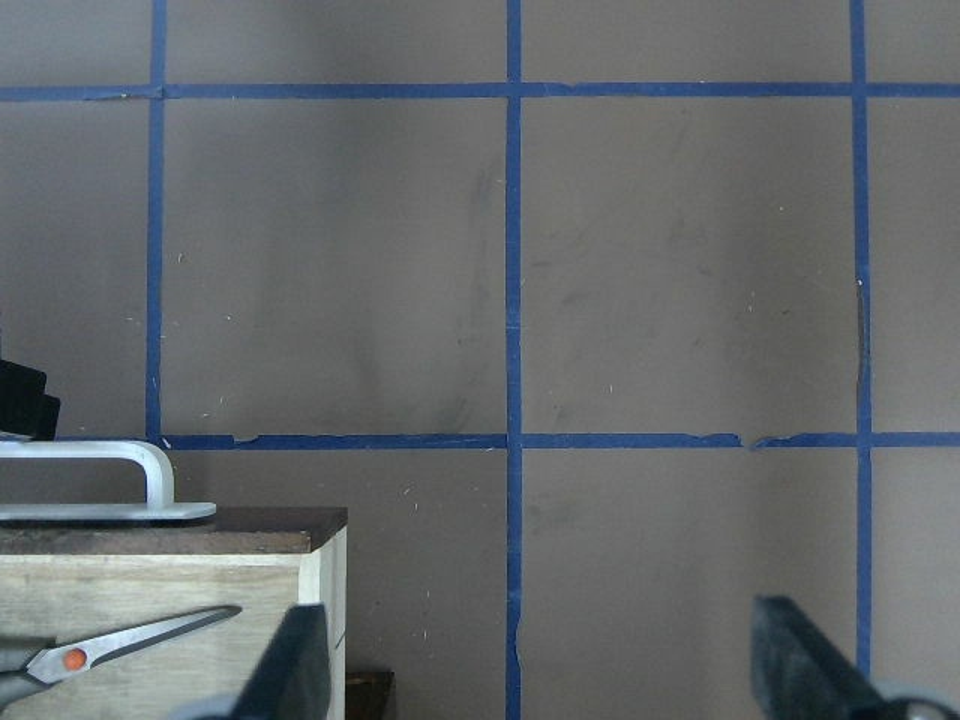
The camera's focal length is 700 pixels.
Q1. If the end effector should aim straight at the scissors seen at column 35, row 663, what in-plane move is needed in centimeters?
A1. left by 19.5 centimeters and down by 7.7 centimeters

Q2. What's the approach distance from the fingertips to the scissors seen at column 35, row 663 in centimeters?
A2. about 11.1 centimeters

